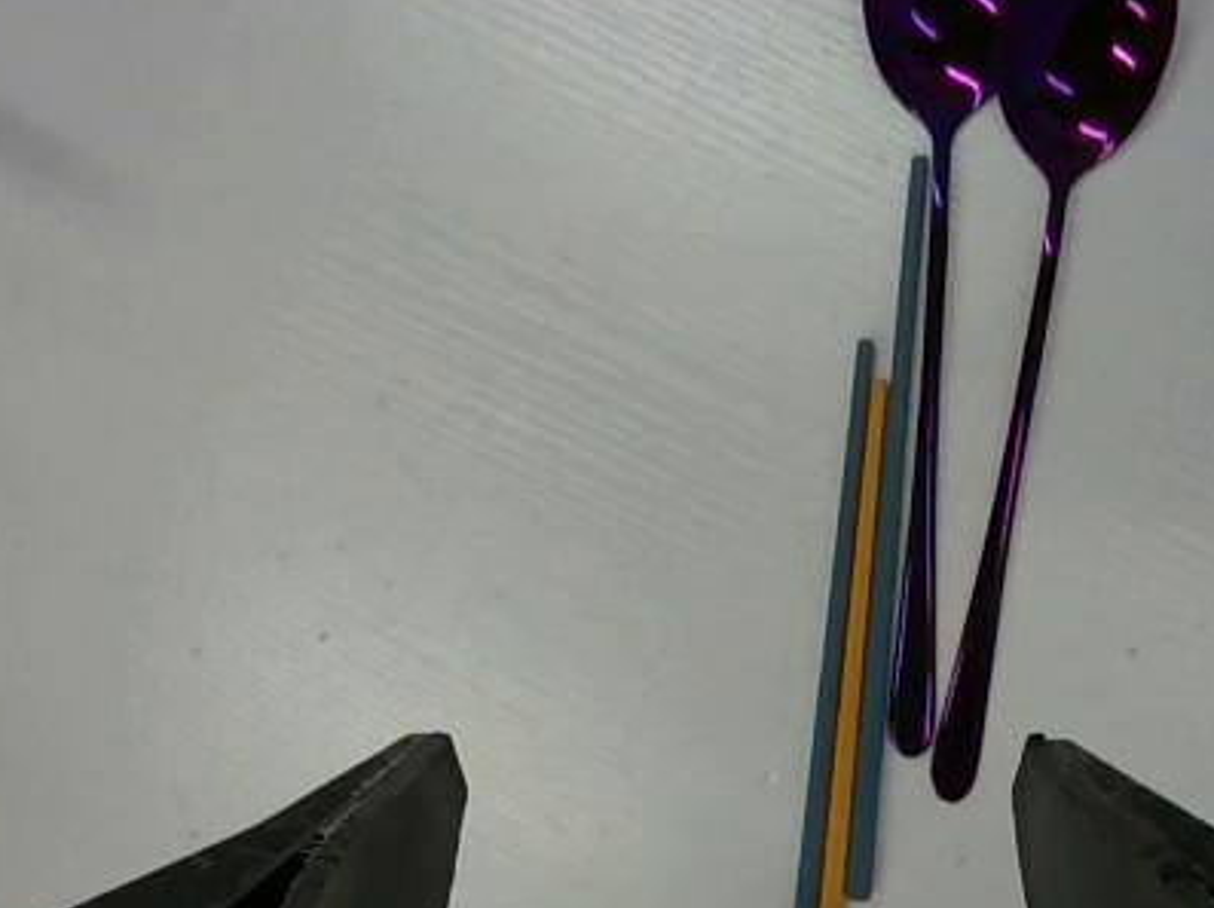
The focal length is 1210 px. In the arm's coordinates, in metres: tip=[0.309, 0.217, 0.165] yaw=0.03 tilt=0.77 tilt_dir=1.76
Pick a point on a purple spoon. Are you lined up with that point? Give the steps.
Purple spoon: pixel (1090, 10)
Going straight down, the gripper lands at: (835, 613)
Gap right in the picture ≈ 0.058 m
Gap up in the picture ≈ 0.136 m
Picture right, in the arm's axes = (cos(yaw), sin(yaw)) = (cos(0.03), sin(0.03)) = (1.000, 0.030)
Picture up, in the arm's axes = (-sin(yaw), cos(yaw)) = (-0.030, 1.000)
Move = gap right × picture right + gap up × picture up = 0.058 × (1.000, 0.030) + 0.136 × (-0.030, 1.000) = (0.054, 0.138) m
New position = tip + move = (0.309, 0.217) + (0.054, 0.138) = (0.363, 0.355) m
Distance to move = √(0.054² + 0.138²) = 0.148 m
Lined up (within 0.02 m)? 0.148 ≥ 0.02, so no
